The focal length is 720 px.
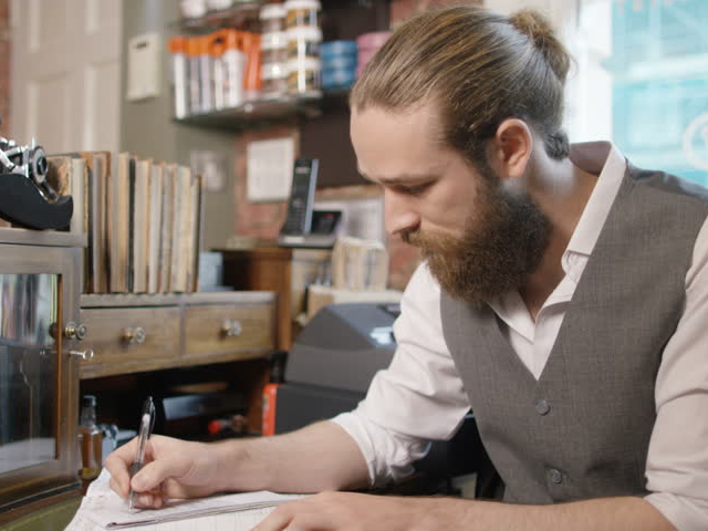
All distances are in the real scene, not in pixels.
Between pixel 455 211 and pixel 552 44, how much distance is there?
300 mm

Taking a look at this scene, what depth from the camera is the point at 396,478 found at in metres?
1.12

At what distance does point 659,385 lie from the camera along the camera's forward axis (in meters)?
0.87

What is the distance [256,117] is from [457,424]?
164cm

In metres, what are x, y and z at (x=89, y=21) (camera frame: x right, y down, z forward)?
(-1.07, -0.99, 2.89)

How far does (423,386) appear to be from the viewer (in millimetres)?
1116

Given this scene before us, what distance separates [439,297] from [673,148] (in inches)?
38.4

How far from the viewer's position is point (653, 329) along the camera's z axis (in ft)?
2.85

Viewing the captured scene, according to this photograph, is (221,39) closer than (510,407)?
No

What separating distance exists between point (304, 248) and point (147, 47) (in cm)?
119

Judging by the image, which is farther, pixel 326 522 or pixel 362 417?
pixel 362 417

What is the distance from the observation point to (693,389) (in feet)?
2.67

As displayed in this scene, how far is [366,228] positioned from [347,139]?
308 mm

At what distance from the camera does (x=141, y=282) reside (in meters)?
1.41

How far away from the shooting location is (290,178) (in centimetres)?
251

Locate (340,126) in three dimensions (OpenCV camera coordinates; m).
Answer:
(-0.05, -0.45, 2.36)

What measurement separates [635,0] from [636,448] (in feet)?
4.45

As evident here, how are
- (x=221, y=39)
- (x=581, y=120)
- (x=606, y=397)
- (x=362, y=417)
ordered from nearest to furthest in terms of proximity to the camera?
(x=606, y=397) → (x=362, y=417) → (x=581, y=120) → (x=221, y=39)

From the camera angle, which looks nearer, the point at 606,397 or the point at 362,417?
the point at 606,397

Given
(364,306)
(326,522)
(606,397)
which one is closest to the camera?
(326,522)

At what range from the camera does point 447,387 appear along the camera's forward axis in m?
1.13

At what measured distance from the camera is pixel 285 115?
2461mm

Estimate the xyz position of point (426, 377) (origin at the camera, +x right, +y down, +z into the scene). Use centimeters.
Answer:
(11, 17, 112)
